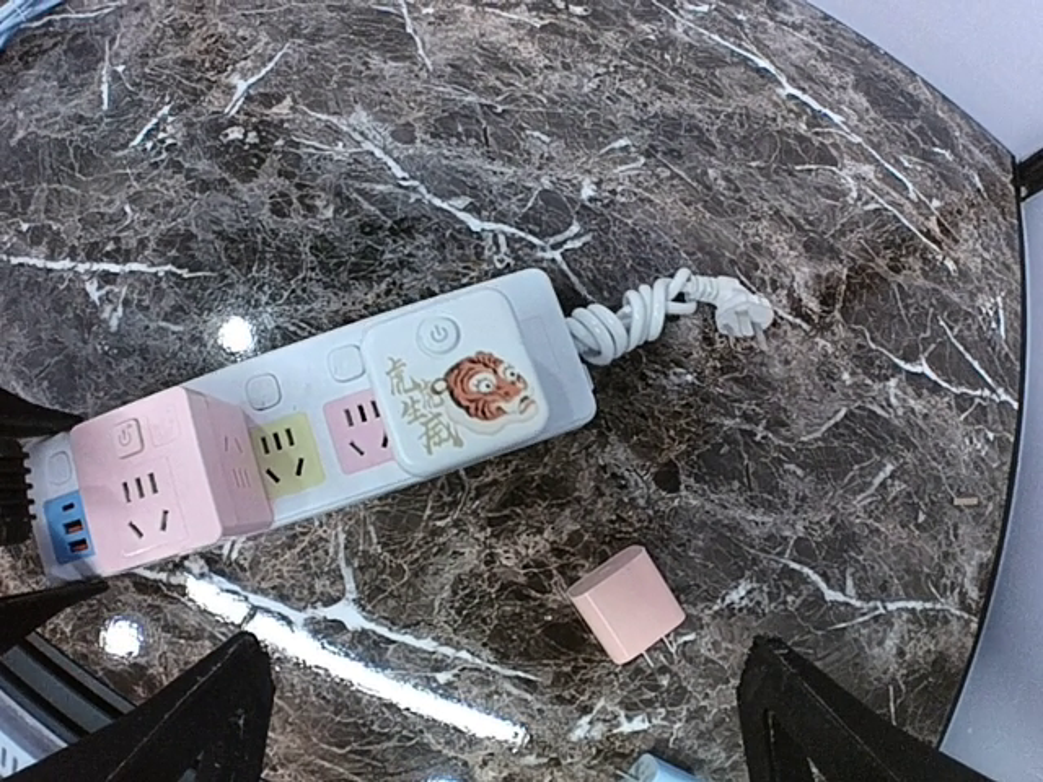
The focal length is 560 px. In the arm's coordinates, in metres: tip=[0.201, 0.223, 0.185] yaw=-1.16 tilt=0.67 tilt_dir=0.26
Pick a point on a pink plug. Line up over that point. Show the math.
Pink plug: at (168, 473)
Going straight down, the gripper lands at: (469, 573)
Error right in the picture ≈ -0.113 m
Error up in the picture ≈ 0.041 m
Picture right, in the arm's axes = (cos(yaw), sin(yaw)) = (cos(-1.16), sin(-1.16)) = (0.399, -0.917)
Picture up, in the arm's axes = (-sin(yaw), cos(yaw)) = (0.917, 0.399)
Move = error right · picture right + error up · picture up = -0.113 · (0.399, -0.917) + 0.041 · (0.917, 0.399) = (-0.007, 0.120) m
Target = tip + move = (0.201, 0.223) + (-0.007, 0.120) = (0.194, 0.343) m
Length of the move = √((-0.007)² + 0.120²) = 0.120 m
Lined up already (within 0.02 m)? 0.120 ≥ 0.02, so no
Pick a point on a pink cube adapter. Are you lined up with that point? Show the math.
Pink cube adapter: at (624, 598)
Going straight down, the gripper lands at: (469, 573)
Error right in the picture ≈ 0.070 m
Error up in the picture ≈ -0.011 m
Picture right, in the arm's axes = (cos(yaw), sin(yaw)) = (cos(-1.16), sin(-1.16)) = (0.399, -0.917)
Picture up, in the arm's axes = (-sin(yaw), cos(yaw)) = (0.917, 0.399)
Move = error right · picture right + error up · picture up = 0.070 · (0.399, -0.917) + (-0.011) · (0.917, 0.399) = (0.018, -0.069) m
Target = tip + move = (0.201, 0.223) + (0.018, -0.069) = (0.219, 0.154) m
Length of the move = √(0.018² + (-0.069)²) = 0.071 m
Lined up (within 0.02 m)? 0.071 ≥ 0.02, so no
